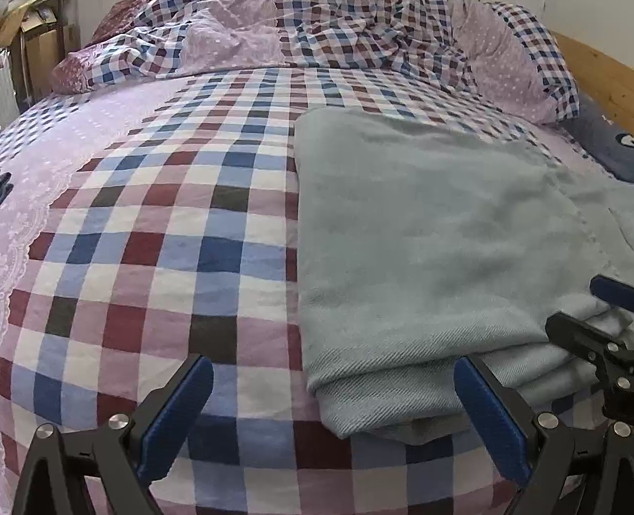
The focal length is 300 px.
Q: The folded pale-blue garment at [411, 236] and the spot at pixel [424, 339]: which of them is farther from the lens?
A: folded pale-blue garment at [411, 236]
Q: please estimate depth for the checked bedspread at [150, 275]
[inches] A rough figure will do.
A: 6
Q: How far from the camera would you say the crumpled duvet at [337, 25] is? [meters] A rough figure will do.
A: 0.59
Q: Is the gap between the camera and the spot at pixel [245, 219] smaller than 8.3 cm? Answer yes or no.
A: No.
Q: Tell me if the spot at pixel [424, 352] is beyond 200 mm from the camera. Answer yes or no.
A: No.
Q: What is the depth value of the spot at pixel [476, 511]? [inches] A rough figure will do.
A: 4
